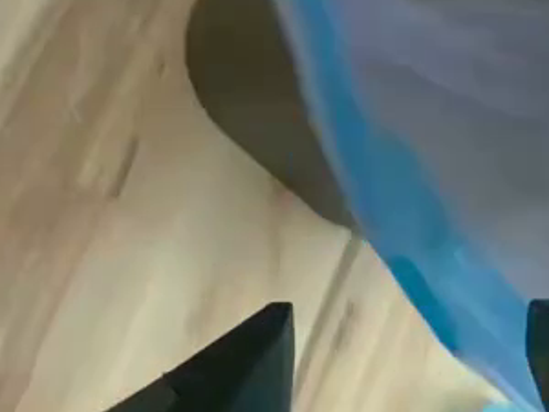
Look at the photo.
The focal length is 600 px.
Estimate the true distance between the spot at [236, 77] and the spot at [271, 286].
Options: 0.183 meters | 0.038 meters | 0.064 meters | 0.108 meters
0.108 meters

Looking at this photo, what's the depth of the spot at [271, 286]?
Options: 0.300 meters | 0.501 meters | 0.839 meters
0.300 meters

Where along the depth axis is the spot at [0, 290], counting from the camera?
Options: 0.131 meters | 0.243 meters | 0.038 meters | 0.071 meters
0.243 meters

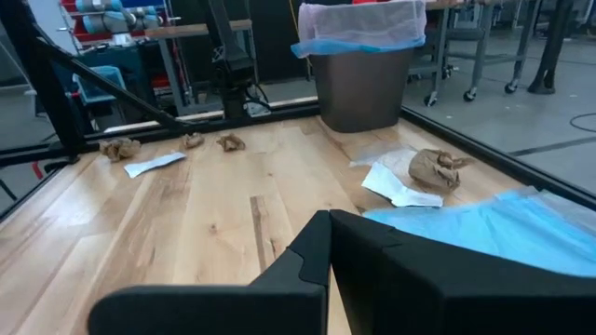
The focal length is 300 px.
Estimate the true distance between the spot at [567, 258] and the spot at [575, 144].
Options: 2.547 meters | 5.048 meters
2.547 meters

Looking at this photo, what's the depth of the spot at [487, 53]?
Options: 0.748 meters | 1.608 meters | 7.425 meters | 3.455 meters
3.455 meters

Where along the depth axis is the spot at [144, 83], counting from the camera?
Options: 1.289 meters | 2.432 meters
2.432 meters

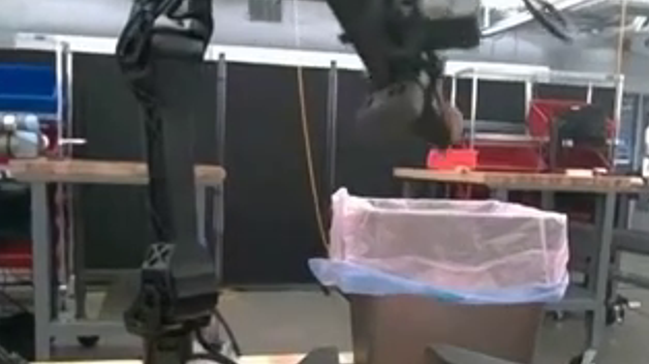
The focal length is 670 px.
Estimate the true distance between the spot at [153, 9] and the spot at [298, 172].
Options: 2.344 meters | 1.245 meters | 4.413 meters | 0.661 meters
4.413 meters

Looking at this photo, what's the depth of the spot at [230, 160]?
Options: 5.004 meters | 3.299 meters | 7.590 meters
5.004 meters

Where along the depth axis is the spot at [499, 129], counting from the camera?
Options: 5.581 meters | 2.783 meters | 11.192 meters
5.581 meters

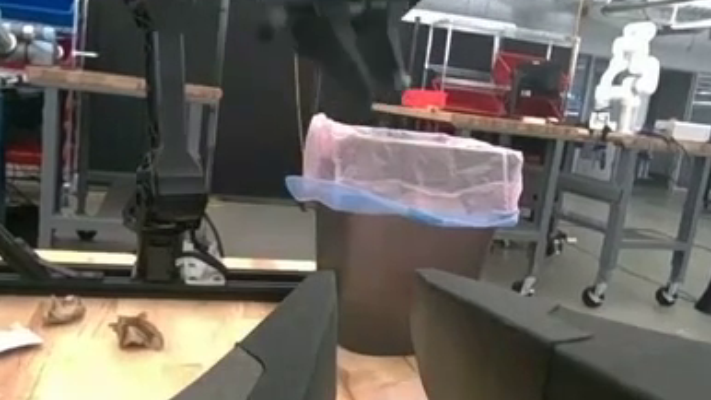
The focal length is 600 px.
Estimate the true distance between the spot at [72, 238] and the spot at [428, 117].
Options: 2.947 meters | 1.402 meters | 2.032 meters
2.032 meters

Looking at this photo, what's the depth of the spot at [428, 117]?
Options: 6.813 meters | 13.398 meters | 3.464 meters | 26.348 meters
3.464 meters

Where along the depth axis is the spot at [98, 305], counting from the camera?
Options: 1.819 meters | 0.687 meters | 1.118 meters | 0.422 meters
0.687 meters

